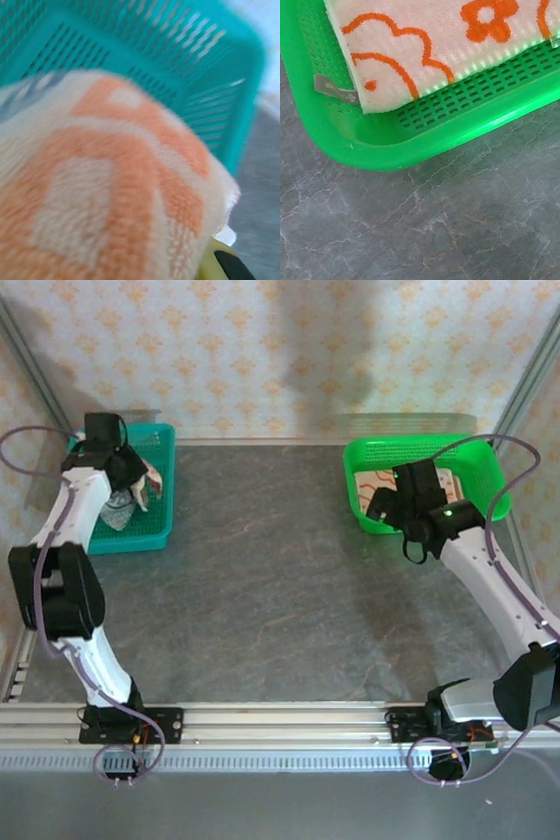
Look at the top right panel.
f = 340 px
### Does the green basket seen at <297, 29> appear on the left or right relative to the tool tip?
Left.

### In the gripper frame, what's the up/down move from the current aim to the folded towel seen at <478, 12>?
36 mm up.

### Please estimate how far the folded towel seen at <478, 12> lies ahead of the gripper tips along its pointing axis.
Approximately 240 mm.

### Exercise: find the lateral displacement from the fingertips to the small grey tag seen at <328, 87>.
76 mm left.

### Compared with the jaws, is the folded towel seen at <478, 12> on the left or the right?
Right.

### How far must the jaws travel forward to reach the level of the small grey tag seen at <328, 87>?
Approximately 170 mm.

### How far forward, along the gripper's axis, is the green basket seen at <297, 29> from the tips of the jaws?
Approximately 200 mm.

